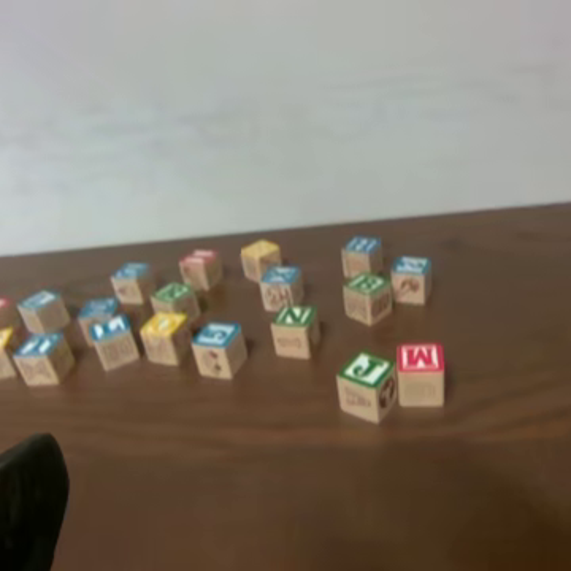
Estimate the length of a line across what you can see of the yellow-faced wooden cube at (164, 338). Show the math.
Real span ≈ 4.1 cm
Opposite edges: (164, 313), (164, 364)
Apparent span = 364 - 313 = 51 px
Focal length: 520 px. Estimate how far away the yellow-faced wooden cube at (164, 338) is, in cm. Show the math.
Depth = focal length · real span / apparent span = 520 · 4.1 / 51 = 41.8 cm
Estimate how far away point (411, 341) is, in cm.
40.4
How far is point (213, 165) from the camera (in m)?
0.599
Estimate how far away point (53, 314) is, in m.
0.484
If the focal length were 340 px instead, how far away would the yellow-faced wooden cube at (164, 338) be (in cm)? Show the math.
Depth = focal length · real span / apparent span = 340 · 4.1 / 51 = 27.3 cm
